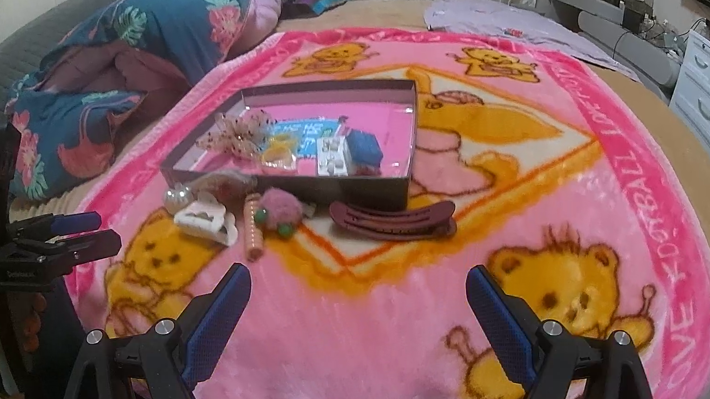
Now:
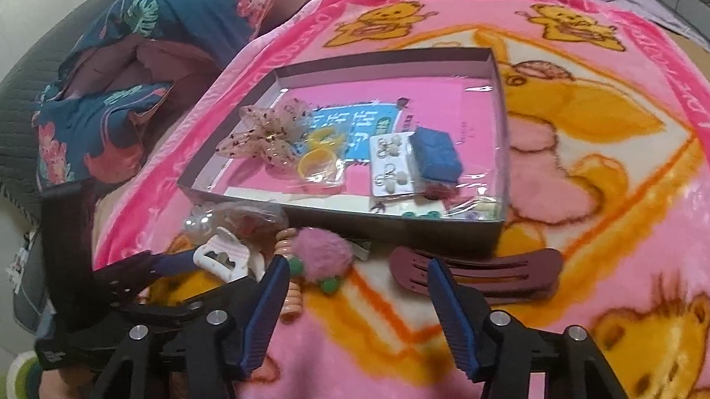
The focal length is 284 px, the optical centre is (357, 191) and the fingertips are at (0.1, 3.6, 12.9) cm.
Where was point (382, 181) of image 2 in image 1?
[324, 165]
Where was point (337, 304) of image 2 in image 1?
[291, 245]
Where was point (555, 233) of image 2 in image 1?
[454, 200]
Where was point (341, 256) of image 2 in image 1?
[295, 207]
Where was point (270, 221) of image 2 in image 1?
[244, 182]
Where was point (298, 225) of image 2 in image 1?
[263, 187]
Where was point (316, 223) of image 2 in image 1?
[277, 185]
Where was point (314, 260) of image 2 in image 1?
[276, 207]
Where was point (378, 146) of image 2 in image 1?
[322, 144]
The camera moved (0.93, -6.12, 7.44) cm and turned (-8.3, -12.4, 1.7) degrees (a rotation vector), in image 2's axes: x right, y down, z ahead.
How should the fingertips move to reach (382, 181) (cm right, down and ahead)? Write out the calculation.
Match in image 1: (324, 165)
Lens distortion: small
Corrected for the turn = (324, 165) rotated by (8.3, 12.4, -1.7) degrees = (384, 123)
Shift in y = 123 - 181 = -58 px
Pixels from centre = 123 - 191 = -68 px
Depth = (focal length · move down - pixels from centre · move ahead) / shift = (284 · (-6.12) - (-68) · 7.44) / (-58) = (-1738.08 - (-505.92)) / (-58) = -1232.16 / (-58) = 21.2 cm
Right of the camera = (x - centre x) · depth / focal length = (382 - 357) · 21.2 / 284 = 1.9 cm
Down from the camera = (y - centre y) · depth / focal length = (181 - 191) · 21.2 / 284 = -0.7 cm
Offset = (right, down, depth) - fingertips = (1.9, -0.7, 21.2) - (0.1, 3.6, 12.9) = (1.8, -4.3, 8.3) cm
Is that point where the fingertips would close? no
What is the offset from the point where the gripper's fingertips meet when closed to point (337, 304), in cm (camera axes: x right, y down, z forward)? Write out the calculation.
Match in image 1: (291, 245)
Lens distortion: small
Corrected for the turn = (291, 245) rotated by (8.3, 12.4, -1.7) degrees = (355, 203)
Shift in y = 203 - 304 = -101 px
Pixels from centre = 203 - 191 = 12 px
Depth = (focal length · move down - pixels from centre · move ahead) / shift = (284 · (-6.12) - 12 · 7.44) / (-101) = (-1738.08 - 89.28) / (-101) = -1827.36 / (-101) = 18.1 cm
Right of the camera ≈ -1.4 cm
Down from the camera ≈ 7.6 cm
Offset = (right, down, depth) - fingertips = (-1.4, 7.6, 18.1) - (0.1, 3.6, 12.9) = (-1.5, 4.0, 5.2) cm
Is that point where the fingertips would close? no
